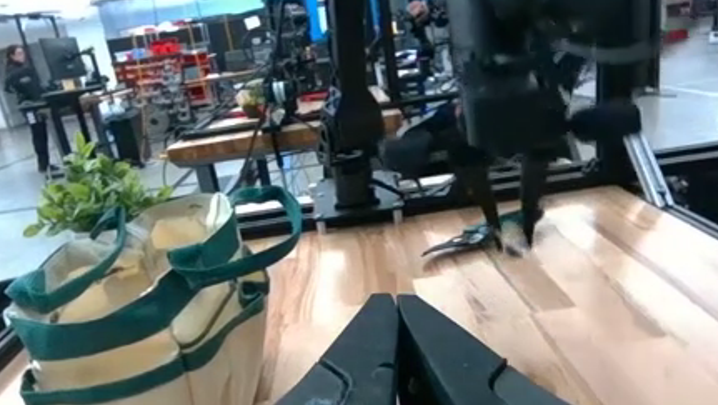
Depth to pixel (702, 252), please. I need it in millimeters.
From the lens, pixel (702, 252) is about 567mm away.
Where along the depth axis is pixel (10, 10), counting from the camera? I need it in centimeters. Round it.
The z-distance from the camera to pixel (10, 10) is 413cm.
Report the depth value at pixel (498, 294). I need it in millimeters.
Relative to the camera, pixel (498, 294) sits at a depth of 539mm.
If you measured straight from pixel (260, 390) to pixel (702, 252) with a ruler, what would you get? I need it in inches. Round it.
The actual distance between pixel (260, 390) and pixel (702, 252) is close to 19in.
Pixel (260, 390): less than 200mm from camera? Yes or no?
no
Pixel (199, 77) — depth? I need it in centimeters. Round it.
Pixel (199, 77) sits 432cm from the camera.
